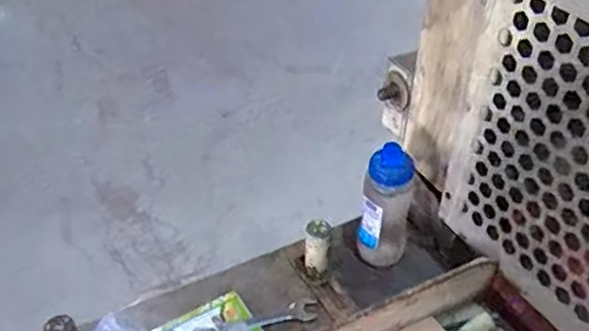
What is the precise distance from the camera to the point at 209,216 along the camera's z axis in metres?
2.359

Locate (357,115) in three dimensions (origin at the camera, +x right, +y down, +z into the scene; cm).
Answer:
(26.8, -21.4, 260.6)

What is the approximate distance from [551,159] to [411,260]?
34.2 centimetres

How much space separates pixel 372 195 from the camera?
0.829m

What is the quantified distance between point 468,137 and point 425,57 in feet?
0.451

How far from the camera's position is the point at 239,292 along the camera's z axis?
921mm

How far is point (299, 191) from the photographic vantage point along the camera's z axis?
8.083 ft

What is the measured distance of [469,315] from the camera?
0.859 metres

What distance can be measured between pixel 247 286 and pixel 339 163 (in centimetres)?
161.4

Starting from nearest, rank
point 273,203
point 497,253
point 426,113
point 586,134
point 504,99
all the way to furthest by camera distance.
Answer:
point 586,134 → point 504,99 → point 497,253 → point 426,113 → point 273,203

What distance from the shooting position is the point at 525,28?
65.0 cm

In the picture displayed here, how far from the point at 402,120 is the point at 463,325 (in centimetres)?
32.1

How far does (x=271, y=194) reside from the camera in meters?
2.422

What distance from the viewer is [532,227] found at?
0.735 metres

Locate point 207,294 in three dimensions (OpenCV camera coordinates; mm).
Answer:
(-132, 195, 919)

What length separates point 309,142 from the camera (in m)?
2.564

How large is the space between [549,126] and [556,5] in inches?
5.16

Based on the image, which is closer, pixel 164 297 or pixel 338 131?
pixel 164 297

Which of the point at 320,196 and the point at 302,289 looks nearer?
the point at 302,289

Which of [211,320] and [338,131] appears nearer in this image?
[211,320]

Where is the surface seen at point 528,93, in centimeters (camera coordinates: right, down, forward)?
(25.8, -8.0, 67.0)

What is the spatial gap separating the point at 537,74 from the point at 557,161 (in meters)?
0.099

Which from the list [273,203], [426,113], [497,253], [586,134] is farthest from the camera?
[273,203]
